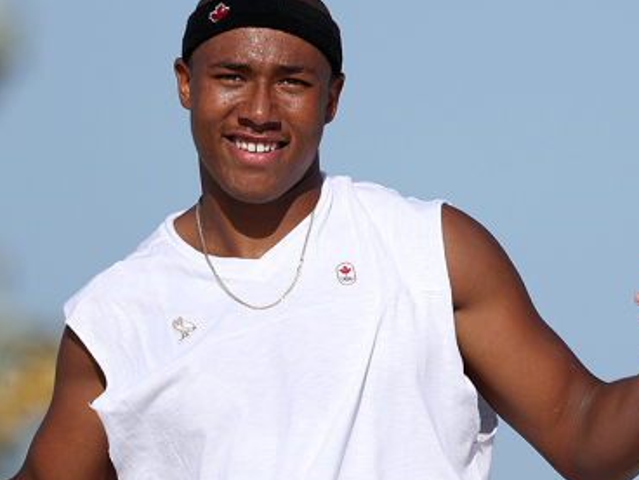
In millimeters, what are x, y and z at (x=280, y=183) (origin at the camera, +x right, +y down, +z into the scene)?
(-106, -153, 12851)

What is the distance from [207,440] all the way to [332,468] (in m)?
0.53

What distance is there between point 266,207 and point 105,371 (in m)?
0.65

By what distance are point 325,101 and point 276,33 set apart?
292 millimetres

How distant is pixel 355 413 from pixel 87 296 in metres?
1.25

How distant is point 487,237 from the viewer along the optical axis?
12.9m

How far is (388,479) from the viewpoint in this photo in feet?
40.2

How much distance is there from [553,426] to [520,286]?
1.34 ft

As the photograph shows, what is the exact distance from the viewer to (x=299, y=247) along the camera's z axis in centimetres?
1300

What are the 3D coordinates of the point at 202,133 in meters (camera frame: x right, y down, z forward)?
(-0.32, -0.29, 12.97)

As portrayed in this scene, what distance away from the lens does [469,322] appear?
41.8ft

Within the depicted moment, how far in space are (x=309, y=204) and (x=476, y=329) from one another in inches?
30.1

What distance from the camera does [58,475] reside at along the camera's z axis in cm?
1359

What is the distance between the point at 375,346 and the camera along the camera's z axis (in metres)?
12.5

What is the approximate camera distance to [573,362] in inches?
502

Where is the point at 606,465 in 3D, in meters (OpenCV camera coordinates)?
(0.76, 0.59, 12.52)

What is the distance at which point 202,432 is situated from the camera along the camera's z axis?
12.5 m

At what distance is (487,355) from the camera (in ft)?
41.7
